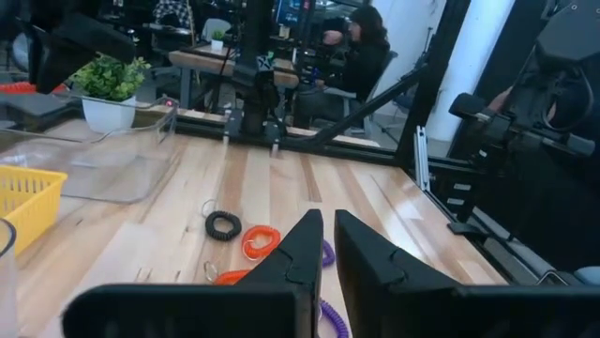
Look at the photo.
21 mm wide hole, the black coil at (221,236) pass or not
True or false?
False
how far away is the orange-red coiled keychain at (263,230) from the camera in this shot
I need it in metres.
Approx. 0.391 m
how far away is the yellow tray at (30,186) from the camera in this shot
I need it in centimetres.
Approx. 31.7 cm
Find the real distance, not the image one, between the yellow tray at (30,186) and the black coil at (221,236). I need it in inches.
Approx. 8.1 in
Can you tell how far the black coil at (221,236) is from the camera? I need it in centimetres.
Approx. 36.3 cm
